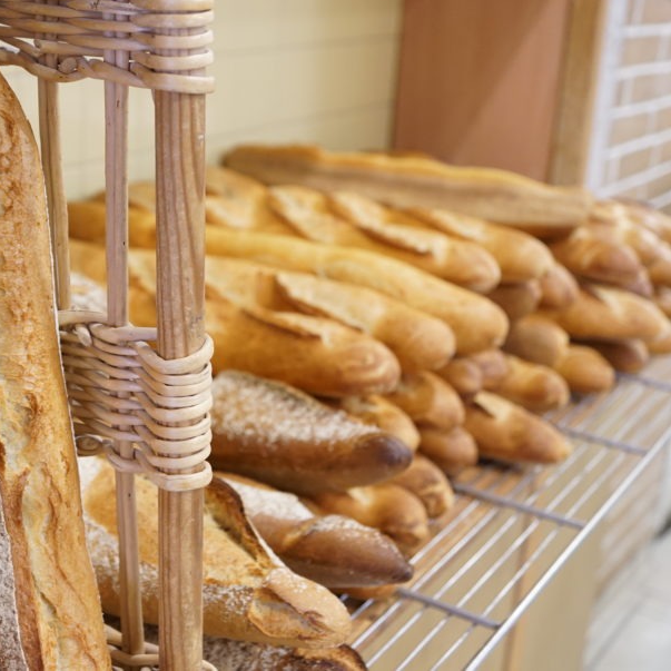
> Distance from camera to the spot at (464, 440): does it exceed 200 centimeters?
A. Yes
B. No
B
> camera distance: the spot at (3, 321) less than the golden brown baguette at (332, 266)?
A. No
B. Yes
B
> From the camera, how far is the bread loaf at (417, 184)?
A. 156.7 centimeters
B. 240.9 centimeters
A
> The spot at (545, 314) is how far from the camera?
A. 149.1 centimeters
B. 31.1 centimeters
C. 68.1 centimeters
A
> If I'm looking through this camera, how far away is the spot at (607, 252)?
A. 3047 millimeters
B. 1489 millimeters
B
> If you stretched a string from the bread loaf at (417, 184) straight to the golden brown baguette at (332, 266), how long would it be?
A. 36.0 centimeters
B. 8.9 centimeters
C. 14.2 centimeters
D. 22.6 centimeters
D
